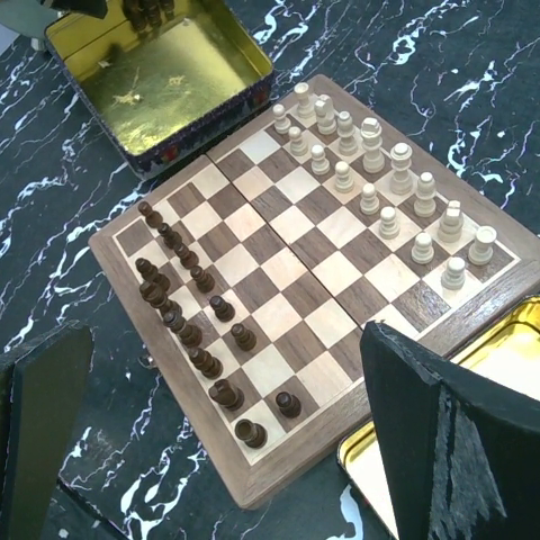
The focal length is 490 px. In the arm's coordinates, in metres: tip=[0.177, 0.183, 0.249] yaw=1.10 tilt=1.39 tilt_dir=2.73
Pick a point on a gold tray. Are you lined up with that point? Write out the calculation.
Gold tray: at (537, 353)
Where the gripper would land if lowered straight down: (328, 446)
Offset right in the image ≈ 0.147 m
Offset up in the image ≈ 0.056 m
Image right, in the arm's axes = (cos(yaw), sin(yaw)) = (cos(1.10), sin(1.10)) = (0.454, 0.891)
Image up, in the arm's axes = (-sin(yaw), cos(yaw)) = (-0.891, 0.454)
Move = offset right · image right + offset up · image up = 0.147 · (0.454, 0.891) + 0.056 · (-0.891, 0.454) = (0.017, 0.156) m
Goal = tip + move = (0.177, 0.183) + (0.017, 0.156) = (0.194, 0.339) m
Distance to move = √(0.017² + 0.156²) = 0.157 m
Lined up (within 0.02 m)? 0.157 ≥ 0.02, so no
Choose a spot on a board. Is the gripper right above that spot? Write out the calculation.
Board: at (308, 270)
Where the gripper would land if lowered straight down: (328, 446)
Offset right in the image ≈ -0.004 m
Offset up in the image ≈ 0.135 m
Image right, in the arm's axes = (cos(yaw), sin(yaw)) = (cos(1.10), sin(1.10)) = (0.454, 0.891)
Image up, in the arm's axes = (-sin(yaw), cos(yaw)) = (-0.891, 0.454)
Move = offset right · image right + offset up · image up = -0.004 · (0.454, 0.891) + 0.135 · (-0.891, 0.454) = (-0.122, 0.058) m
Goal = tip + move = (0.177, 0.183) + (-0.122, 0.058) = (0.055, 0.241) m
Distance to move = √((-0.122)² + 0.058²) = 0.135 m
Lined up (within 0.02 m)? 0.135 ≥ 0.02, so no
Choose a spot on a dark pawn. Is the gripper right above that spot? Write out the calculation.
Dark pawn: at (225, 393)
Where the gripper would land if lowered straight down: (328, 446)
Offset right in the image ≈ -0.063 m
Offset up in the image ≈ 0.034 m
Image right, in the arm's axes = (cos(yaw), sin(yaw)) = (cos(1.10), sin(1.10)) = (0.454, 0.891)
Image up, in the arm's axes = (-sin(yaw), cos(yaw)) = (-0.891, 0.454)
Move = offset right · image right + offset up · image up = -0.063 · (0.454, 0.891) + 0.034 · (-0.891, 0.454) = (-0.059, -0.041) m
Goal = tip + move = (0.177, 0.183) + (-0.059, -0.041) = (0.118, 0.142) m
Distance to move = √((-0.059)² + (-0.041)²) = 0.072 m
Lined up (within 0.02 m)? 0.072 ≥ 0.02, so no
